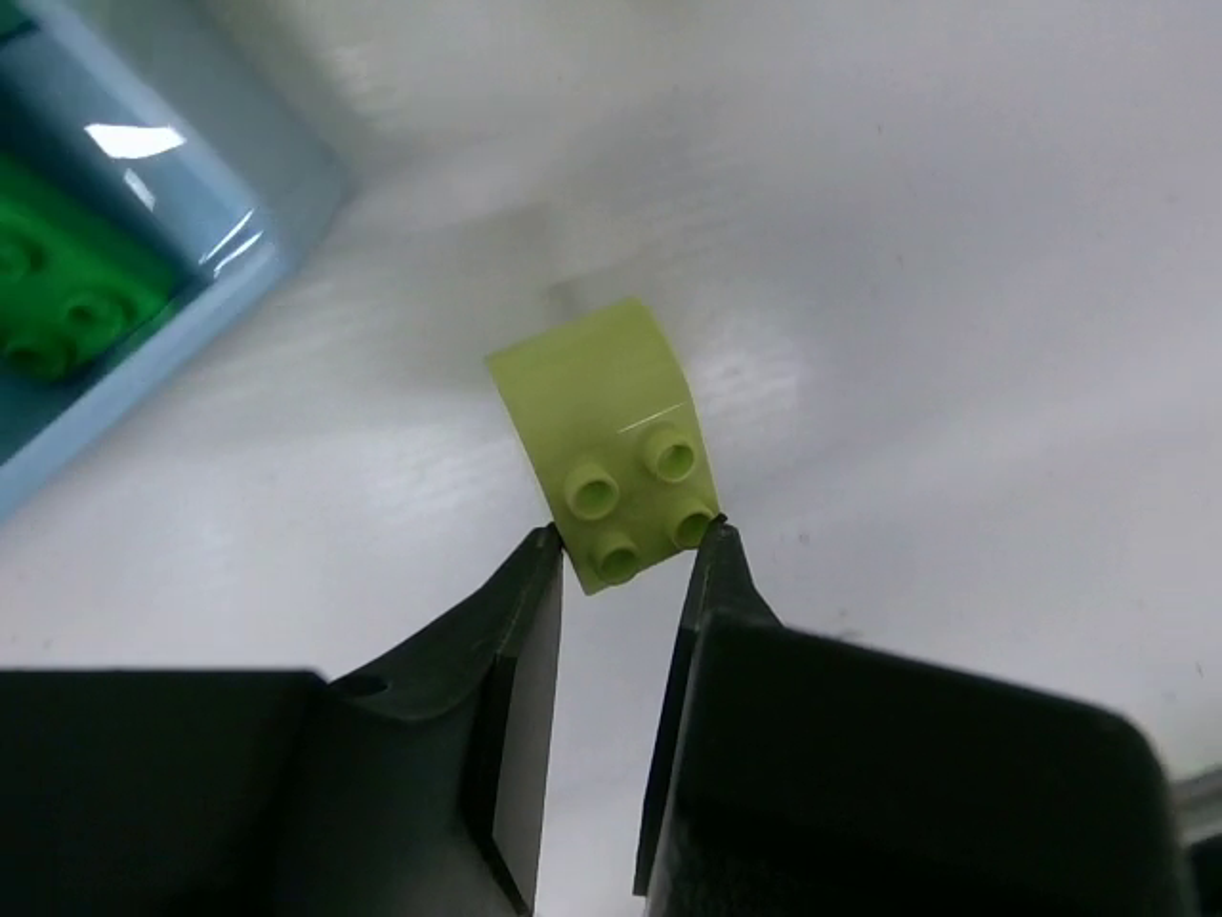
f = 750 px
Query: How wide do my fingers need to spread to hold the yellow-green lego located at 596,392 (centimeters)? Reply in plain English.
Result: 3.1 cm, roughly.
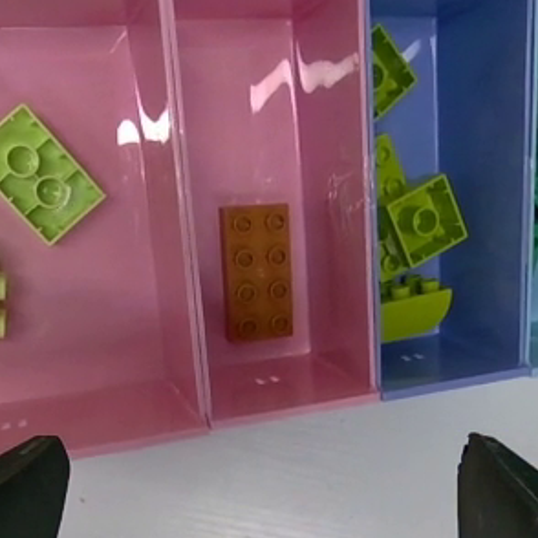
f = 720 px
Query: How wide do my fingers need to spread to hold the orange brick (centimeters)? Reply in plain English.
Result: 3.2 cm, roughly.
